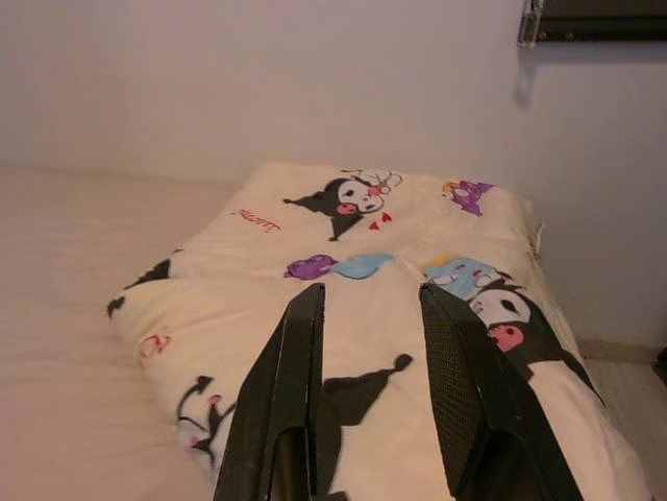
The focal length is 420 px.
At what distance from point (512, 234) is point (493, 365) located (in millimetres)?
681

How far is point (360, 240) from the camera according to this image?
28.99 inches

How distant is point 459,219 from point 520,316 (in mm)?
300

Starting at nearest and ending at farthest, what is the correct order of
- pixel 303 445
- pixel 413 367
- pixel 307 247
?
pixel 303 445
pixel 413 367
pixel 307 247

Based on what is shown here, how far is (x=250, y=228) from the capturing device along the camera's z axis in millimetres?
773

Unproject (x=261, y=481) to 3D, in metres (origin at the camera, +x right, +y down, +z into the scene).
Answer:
(-0.011, 0.035, 0.062)

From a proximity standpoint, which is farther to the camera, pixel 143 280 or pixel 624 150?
pixel 624 150

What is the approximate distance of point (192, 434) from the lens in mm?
389

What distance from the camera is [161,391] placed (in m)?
0.434

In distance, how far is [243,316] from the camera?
0.478 metres

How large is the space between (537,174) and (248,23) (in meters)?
0.680

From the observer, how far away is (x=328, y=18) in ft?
2.733

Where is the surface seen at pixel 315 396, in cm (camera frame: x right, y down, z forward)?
(-0.3, 2.7, 7.6)

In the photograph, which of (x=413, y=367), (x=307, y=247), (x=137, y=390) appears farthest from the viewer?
(x=307, y=247)

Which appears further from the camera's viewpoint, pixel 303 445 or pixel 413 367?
pixel 413 367

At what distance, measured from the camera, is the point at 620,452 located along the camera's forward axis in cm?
36.5

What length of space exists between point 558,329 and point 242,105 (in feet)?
2.503

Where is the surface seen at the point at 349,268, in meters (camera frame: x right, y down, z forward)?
(0.019, 0.030, 0.528)

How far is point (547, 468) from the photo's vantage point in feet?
0.205

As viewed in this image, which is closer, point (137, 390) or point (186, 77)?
point (137, 390)

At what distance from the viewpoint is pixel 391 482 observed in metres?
0.298

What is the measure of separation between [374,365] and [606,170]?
758 mm

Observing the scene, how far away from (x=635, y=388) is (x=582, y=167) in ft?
1.938
